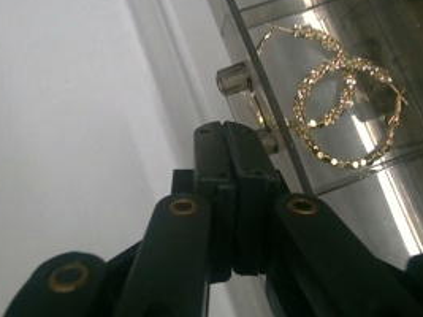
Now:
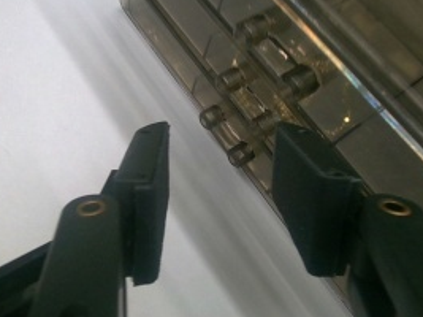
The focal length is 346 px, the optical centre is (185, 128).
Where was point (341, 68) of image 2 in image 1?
moved
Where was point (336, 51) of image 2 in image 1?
moved
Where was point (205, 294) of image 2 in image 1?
hidden
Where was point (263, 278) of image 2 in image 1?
[369, 231]
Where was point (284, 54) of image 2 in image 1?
moved
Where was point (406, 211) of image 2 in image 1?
on the gripper
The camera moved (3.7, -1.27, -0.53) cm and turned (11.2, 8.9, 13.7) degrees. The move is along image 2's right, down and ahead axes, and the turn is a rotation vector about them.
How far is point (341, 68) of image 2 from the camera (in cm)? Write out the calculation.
Same point in image 1: it moved, so can't triangulate
Estimated depth ≈ 10.7 cm
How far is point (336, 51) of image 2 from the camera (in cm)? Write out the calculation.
Same point in image 1: it moved, so can't triangulate
Estimated depth ≈ 10.5 cm
